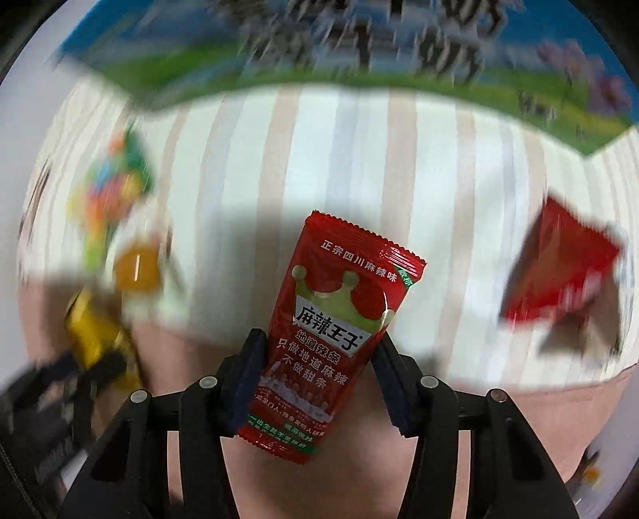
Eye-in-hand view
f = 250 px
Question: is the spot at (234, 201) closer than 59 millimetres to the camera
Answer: No.

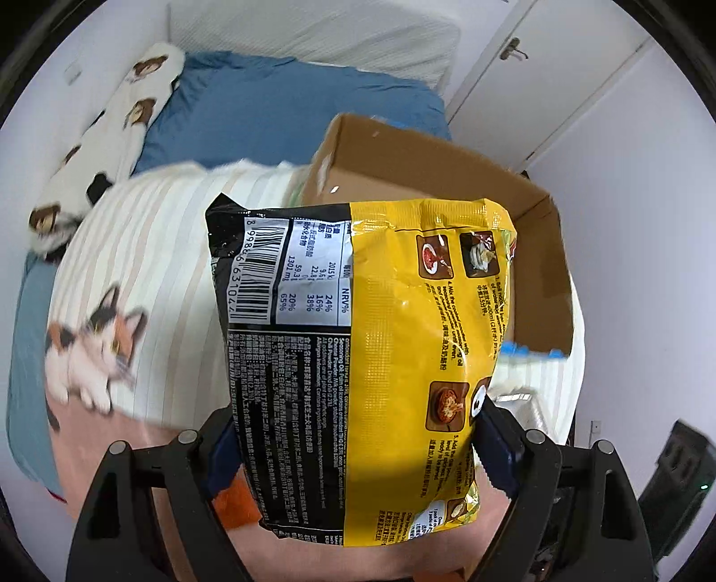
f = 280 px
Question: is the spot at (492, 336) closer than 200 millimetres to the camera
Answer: Yes.

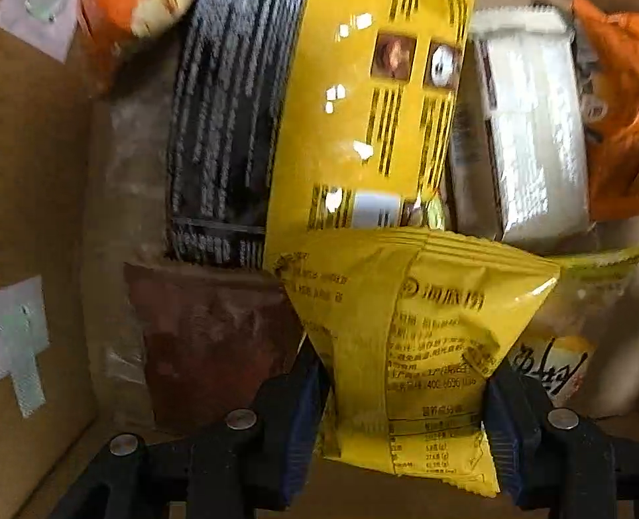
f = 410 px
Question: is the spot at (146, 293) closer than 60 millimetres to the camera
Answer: No.

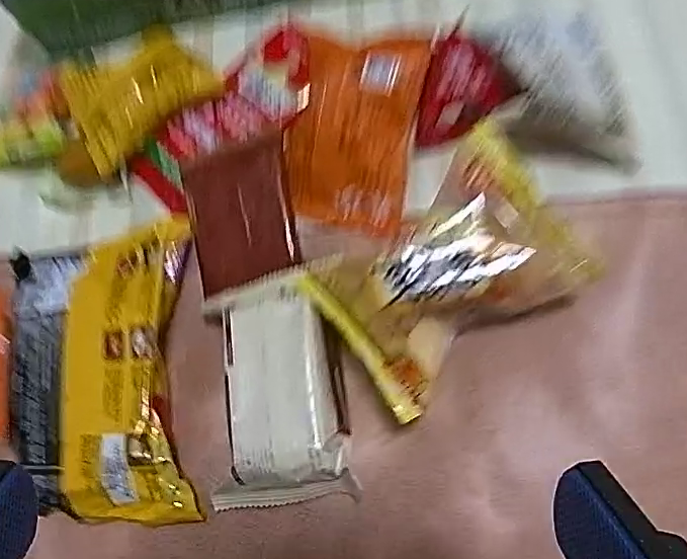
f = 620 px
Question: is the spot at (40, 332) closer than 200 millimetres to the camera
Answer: No.

